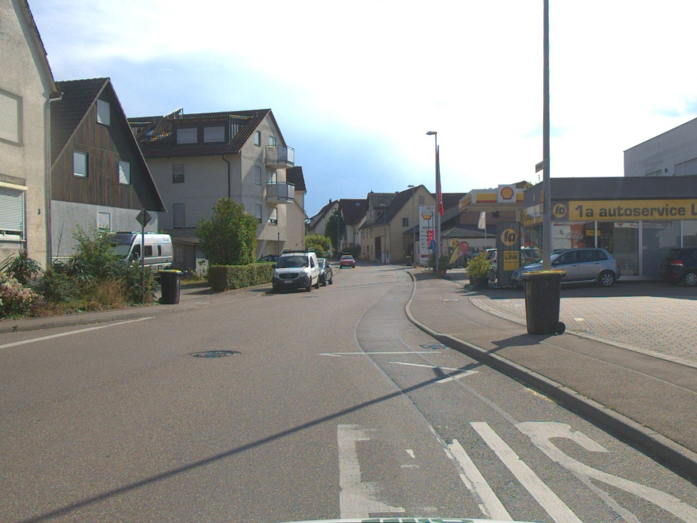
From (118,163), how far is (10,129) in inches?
678

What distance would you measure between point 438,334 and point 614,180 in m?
18.8

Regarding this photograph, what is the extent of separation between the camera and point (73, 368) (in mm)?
9818

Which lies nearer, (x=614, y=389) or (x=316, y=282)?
(x=614, y=389)

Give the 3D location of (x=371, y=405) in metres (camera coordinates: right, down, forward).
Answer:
(0.23, 1.39, 7.14)

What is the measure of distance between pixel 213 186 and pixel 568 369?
4588 centimetres

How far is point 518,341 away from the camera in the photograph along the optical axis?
11060 millimetres

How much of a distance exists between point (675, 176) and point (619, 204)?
8.62 ft

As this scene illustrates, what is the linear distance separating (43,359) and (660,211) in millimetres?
25129

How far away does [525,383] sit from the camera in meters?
8.34

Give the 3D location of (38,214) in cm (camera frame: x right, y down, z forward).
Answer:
(-961, -139, 2229)

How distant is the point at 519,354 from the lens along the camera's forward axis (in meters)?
9.76

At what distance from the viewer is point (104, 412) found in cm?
705

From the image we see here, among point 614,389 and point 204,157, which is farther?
point 204,157

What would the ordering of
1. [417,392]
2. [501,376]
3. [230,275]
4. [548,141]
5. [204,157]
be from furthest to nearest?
[204,157], [230,275], [548,141], [501,376], [417,392]

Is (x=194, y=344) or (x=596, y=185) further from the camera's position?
(x=596, y=185)

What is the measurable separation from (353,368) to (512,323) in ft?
19.0

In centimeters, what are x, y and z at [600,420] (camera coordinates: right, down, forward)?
(235, 141, 645)

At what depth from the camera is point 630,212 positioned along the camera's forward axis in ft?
94.2

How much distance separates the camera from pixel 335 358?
10.3 metres

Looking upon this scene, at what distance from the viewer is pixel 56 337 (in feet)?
45.7

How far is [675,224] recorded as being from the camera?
28789 millimetres

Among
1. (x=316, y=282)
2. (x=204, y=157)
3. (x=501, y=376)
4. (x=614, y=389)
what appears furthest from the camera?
(x=204, y=157)
